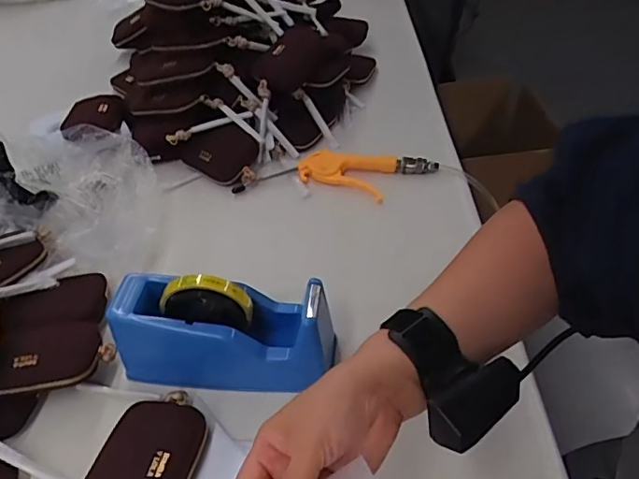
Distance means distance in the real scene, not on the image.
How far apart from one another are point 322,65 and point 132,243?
0.52 metres

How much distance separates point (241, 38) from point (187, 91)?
0.369ft

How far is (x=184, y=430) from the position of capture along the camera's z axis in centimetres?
44.8

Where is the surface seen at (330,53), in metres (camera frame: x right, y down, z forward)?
(0.019, -0.336, 0.947)

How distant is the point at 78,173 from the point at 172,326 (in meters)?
0.41

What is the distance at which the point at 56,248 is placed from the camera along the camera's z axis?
0.62 meters

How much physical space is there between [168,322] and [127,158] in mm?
444

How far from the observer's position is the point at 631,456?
11.73 inches

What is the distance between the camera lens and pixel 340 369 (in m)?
0.35

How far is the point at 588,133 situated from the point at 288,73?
2.128 ft

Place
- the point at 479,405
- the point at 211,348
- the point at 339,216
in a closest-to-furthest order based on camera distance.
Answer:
the point at 479,405 < the point at 211,348 < the point at 339,216

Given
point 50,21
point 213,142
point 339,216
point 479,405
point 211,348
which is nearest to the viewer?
point 479,405

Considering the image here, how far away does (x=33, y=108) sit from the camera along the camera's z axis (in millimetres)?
1564

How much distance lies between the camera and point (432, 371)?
1.154 feet

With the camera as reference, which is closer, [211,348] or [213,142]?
[211,348]

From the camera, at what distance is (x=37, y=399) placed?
499 mm

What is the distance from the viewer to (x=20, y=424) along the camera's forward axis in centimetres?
48.3

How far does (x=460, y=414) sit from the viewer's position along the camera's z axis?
33.8cm

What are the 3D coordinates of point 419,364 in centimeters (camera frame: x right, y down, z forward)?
(6.8, 8.4, 35.2)

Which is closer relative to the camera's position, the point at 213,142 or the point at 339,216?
the point at 339,216

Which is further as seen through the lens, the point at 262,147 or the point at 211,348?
the point at 262,147

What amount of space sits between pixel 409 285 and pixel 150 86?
0.47 meters

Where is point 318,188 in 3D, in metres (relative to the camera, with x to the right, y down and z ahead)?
(-0.002, -0.071, 0.726)
